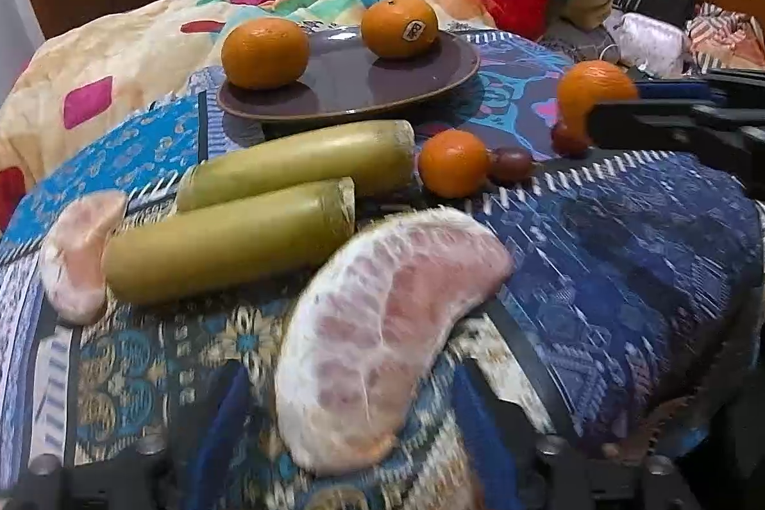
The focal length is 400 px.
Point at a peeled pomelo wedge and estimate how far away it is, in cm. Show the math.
Position in the image: (384, 334)
Edge pixels: (306, 287), (429, 371)
Apparent size = √((429 − 306)² + (371 − 287)²) = 149 px
Real size ≈ 5.0 cm
Depth = focal length × real size ÷ apparent size = 400 × 5.0 ÷ 149 = 13.4 cm
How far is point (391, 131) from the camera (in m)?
0.169
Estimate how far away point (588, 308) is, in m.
0.131
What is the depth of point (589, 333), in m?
0.124
